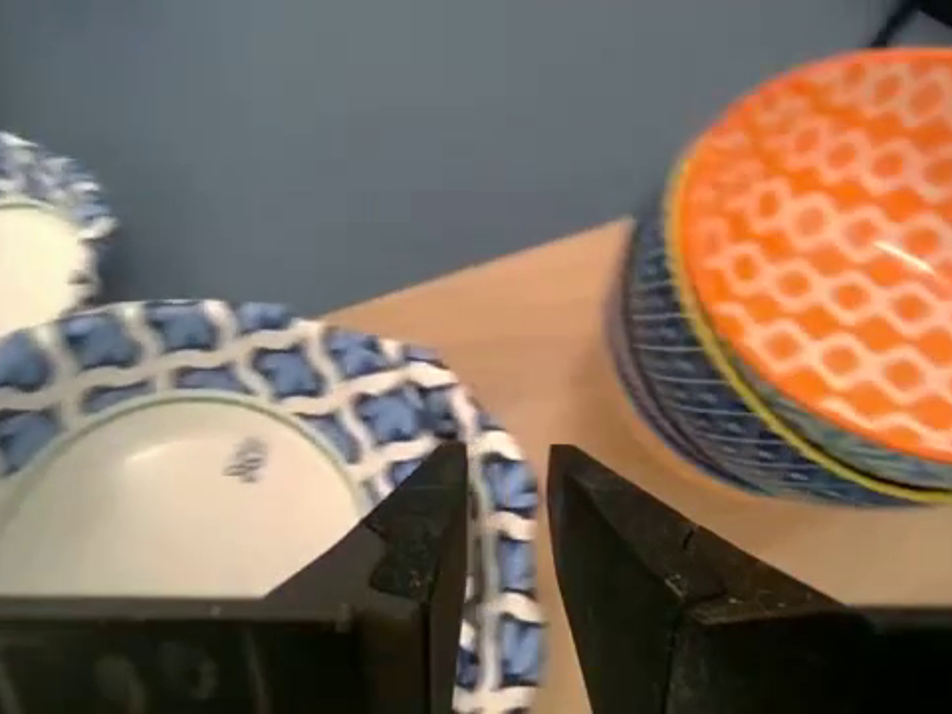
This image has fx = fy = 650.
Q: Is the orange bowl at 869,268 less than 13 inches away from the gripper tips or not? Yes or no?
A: yes
